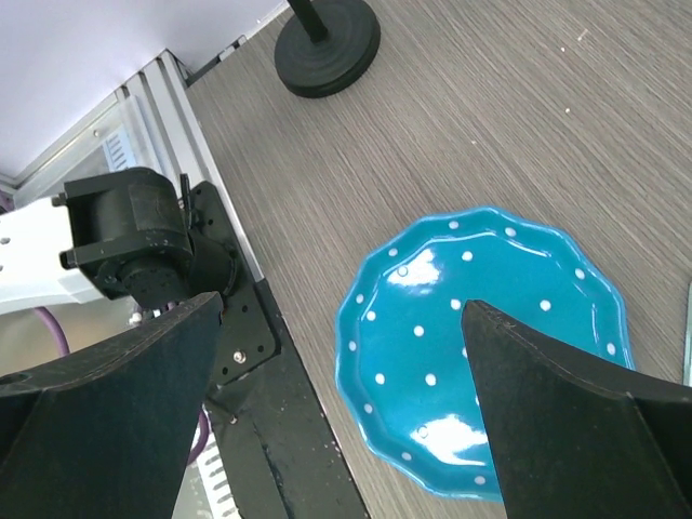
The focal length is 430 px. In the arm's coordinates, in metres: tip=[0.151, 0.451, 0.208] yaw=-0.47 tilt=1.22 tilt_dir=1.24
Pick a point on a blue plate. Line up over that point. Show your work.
Blue plate: pixel (404, 383)
Going straight down, the gripper lands at: (434, 356)
Gap right in the picture ≈ -0.023 m
Gap up in the picture ≈ -0.018 m
Picture right, in the arm's axes = (cos(yaw), sin(yaw)) = (cos(-0.47), sin(-0.47)) = (0.892, -0.453)
Picture up, in the arm's axes = (-sin(yaw), cos(yaw)) = (0.453, 0.892)
Move = gap right · picture right + gap up · picture up = -0.023 · (0.892, -0.453) + (-0.018) · (0.453, 0.892) = (-0.029, -0.006) m
Goal = tip + move = (0.151, 0.451) + (-0.029, -0.006) = (0.122, 0.445) m
Length of the move = √((-0.029)² + (-0.006)²) = 0.030 m
Lined up before the move (within 0.02 m)? 0.030 ≥ 0.02, so no
